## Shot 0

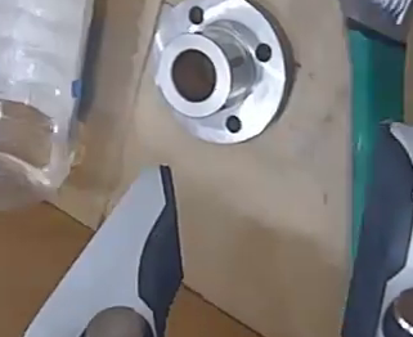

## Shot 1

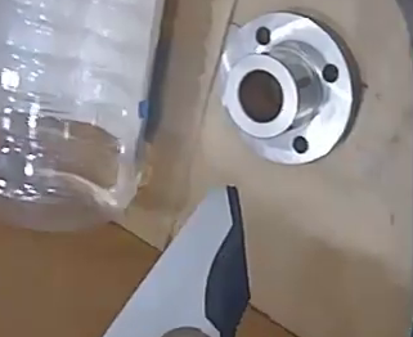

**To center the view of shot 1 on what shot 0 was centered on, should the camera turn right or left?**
Right

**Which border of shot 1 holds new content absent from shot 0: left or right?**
Left

